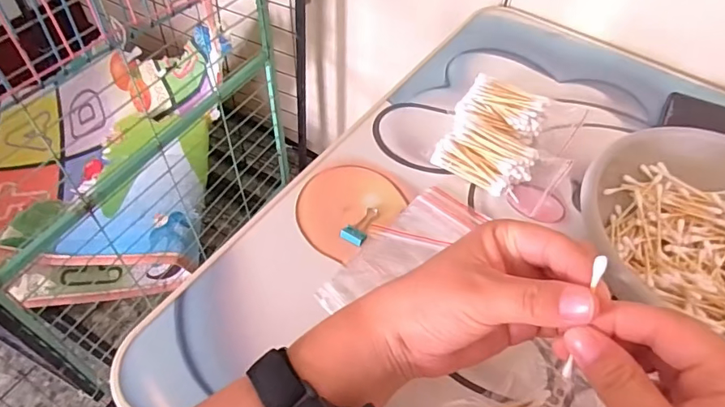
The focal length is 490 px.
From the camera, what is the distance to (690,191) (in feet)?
1.318

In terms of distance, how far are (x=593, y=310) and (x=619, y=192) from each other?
0.246 m

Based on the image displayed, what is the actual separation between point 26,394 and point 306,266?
80.8 cm

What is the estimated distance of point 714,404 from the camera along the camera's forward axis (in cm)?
18.6

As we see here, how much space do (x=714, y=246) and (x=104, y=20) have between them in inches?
23.83

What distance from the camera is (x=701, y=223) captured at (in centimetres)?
40.1

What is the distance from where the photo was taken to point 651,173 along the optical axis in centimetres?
41.8

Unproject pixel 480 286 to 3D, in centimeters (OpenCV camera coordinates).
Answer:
(5.8, 4.1, 24.2)

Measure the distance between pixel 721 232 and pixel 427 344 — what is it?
288 millimetres

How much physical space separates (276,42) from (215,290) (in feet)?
2.106

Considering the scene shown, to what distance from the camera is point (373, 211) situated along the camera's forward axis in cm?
41.9

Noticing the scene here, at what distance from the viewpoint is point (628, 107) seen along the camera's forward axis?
1.704 feet

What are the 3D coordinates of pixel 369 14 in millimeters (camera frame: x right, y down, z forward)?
(11, -290, 760)

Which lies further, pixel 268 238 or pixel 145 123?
pixel 145 123

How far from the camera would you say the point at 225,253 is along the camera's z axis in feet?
1.276

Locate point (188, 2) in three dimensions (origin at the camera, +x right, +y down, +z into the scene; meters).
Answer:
(-0.216, -0.251, 0.614)

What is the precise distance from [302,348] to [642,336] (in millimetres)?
167

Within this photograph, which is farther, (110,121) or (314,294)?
(110,121)

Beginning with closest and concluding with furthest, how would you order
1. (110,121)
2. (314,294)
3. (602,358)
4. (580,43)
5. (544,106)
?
(602,358) < (314,294) < (544,106) < (580,43) < (110,121)

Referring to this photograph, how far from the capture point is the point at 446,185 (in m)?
0.442

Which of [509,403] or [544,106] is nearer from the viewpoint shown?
[509,403]

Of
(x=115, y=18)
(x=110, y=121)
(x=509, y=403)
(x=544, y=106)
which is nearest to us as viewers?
(x=509, y=403)

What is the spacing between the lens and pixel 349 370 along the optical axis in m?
0.265
